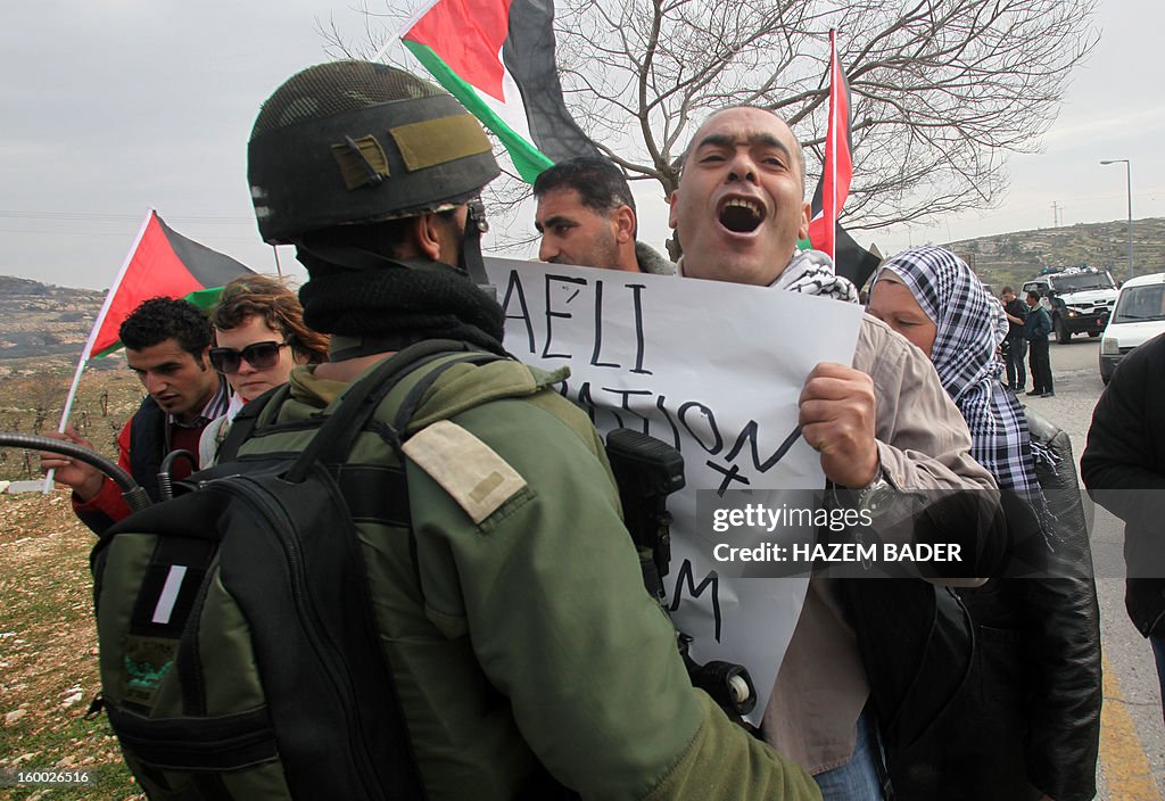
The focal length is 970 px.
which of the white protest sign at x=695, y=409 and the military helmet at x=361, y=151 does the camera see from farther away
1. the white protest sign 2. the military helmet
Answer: 1
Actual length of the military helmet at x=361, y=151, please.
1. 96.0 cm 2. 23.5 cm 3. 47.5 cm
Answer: 2
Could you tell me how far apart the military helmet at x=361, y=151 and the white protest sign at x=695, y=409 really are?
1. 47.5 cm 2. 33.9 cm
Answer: 1
